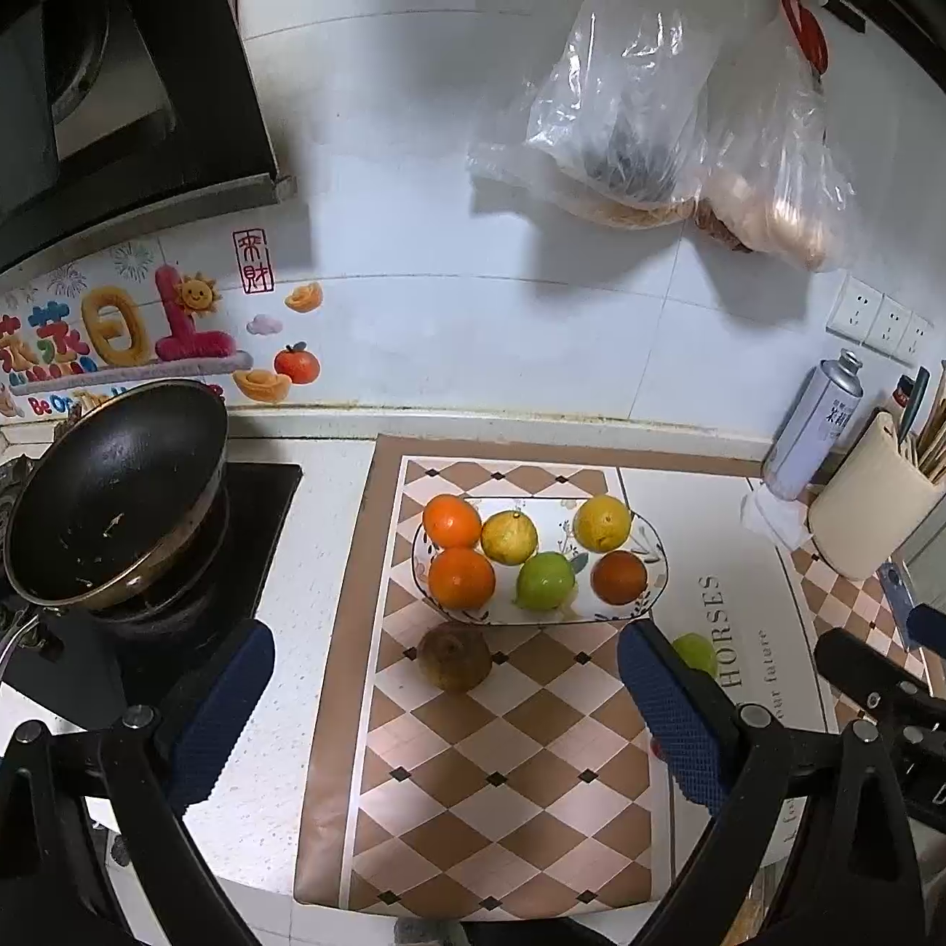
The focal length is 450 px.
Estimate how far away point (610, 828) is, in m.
0.284
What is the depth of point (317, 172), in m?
0.343
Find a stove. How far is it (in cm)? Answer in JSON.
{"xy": [155, 648], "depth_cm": 38.3}
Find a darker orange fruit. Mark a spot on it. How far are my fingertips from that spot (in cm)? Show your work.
Where the fingertips would meet: at (441, 609), depth: about 13.1 cm
Darker orange fruit: at (450, 520), depth: about 43.1 cm
Forward = object depth - fingertip depth = 43.1 - 13.1 = 30.0 cm
Right of the fingertips: about 0.7 cm
Down from the fingertips: about -0.8 cm
Total distance = sqrt(forward^2 + right^2 + down^2) = sqrt(30.0^2 + 0.7^2 + (-0.8)^2) = 30.0 cm
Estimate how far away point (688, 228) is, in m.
0.355
